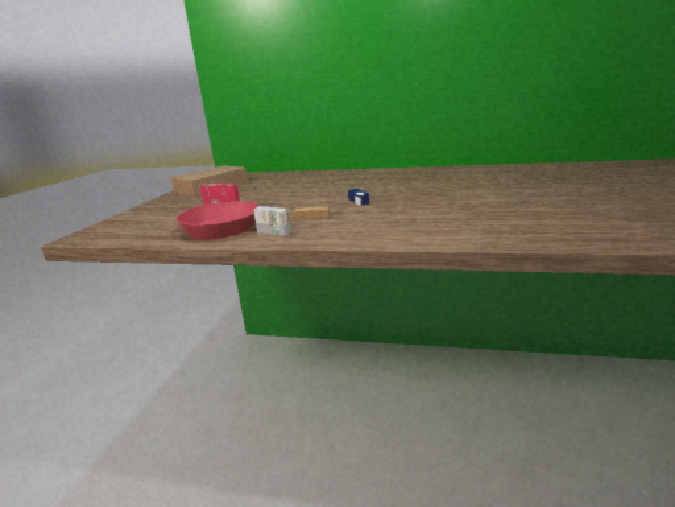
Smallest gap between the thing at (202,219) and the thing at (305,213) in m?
0.064
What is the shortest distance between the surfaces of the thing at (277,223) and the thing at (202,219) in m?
0.011
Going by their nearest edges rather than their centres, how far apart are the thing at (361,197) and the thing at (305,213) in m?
0.075
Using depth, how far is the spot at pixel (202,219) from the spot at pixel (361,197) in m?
0.317
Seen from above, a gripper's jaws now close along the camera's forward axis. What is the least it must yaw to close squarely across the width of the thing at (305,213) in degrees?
3
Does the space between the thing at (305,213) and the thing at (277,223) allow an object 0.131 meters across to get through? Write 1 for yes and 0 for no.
0
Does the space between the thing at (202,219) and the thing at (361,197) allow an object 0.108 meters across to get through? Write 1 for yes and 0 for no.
1
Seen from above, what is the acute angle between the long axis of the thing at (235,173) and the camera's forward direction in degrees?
40
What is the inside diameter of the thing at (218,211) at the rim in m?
0.144
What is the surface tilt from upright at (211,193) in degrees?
0
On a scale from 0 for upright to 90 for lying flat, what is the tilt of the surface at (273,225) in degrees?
0
